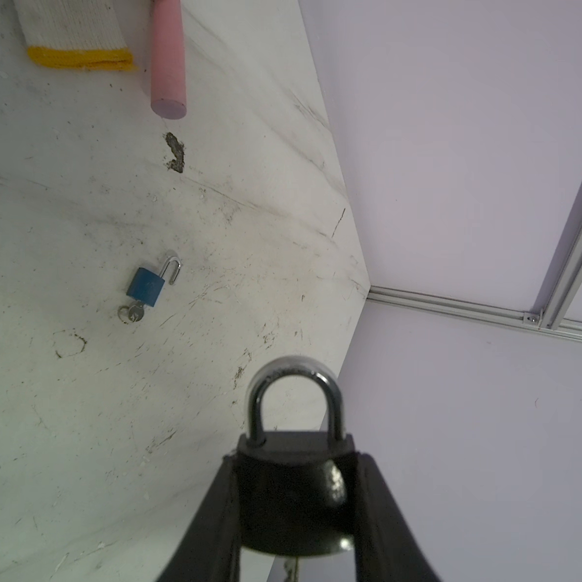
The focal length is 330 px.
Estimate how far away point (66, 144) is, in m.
0.221
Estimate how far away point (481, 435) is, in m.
0.657
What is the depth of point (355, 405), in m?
0.772
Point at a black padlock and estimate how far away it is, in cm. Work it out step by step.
Location: (296, 469)
Endpoints: (236, 456), (355, 456)
Size in pixels = 355 − 236 = 119 px
Real size ≈ 3.2 cm
Depth = focal length × real size ÷ size in pixels = 330 × 3.2 ÷ 119 = 8.9 cm
